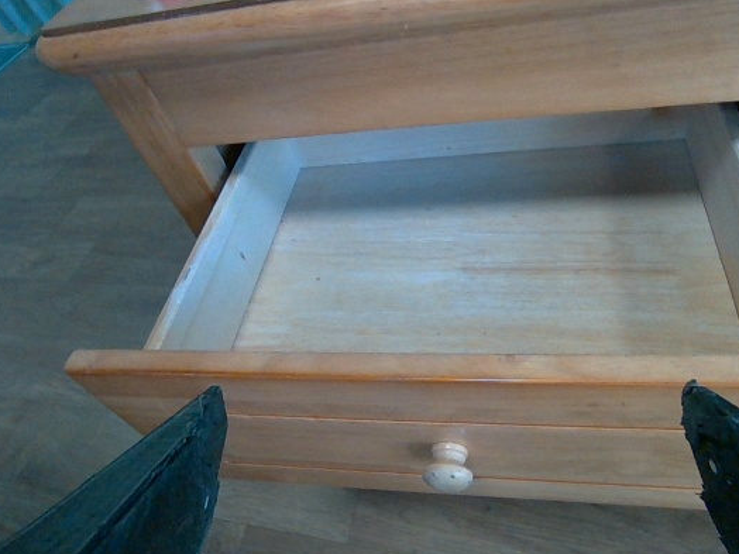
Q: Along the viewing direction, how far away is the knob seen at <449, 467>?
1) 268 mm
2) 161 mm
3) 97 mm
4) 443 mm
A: 1
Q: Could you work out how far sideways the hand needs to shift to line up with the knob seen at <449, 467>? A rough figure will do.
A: 15 mm to the right.
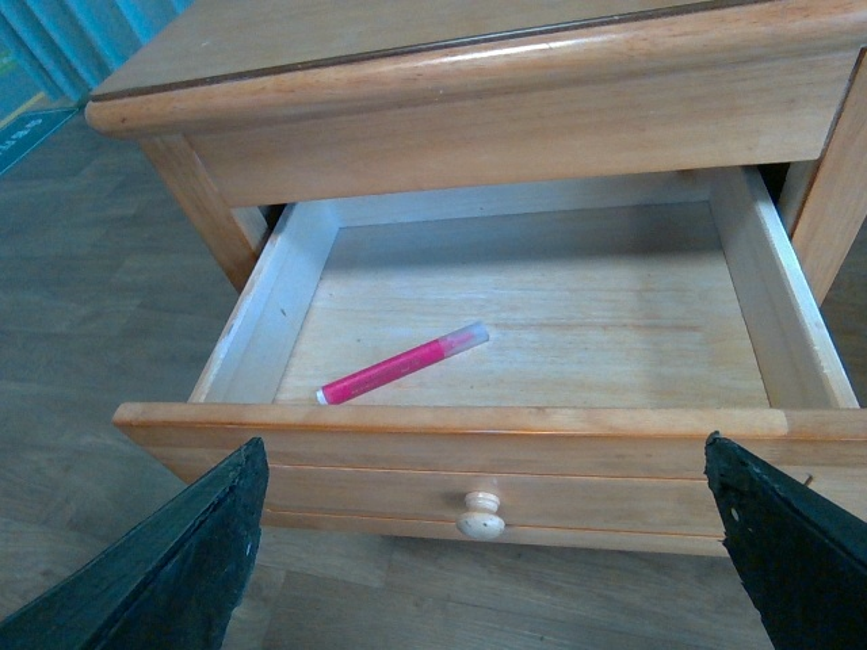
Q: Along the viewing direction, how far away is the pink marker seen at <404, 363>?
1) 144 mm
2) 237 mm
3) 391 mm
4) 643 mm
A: 3
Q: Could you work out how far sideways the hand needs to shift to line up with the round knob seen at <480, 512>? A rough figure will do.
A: 15 mm to the right.
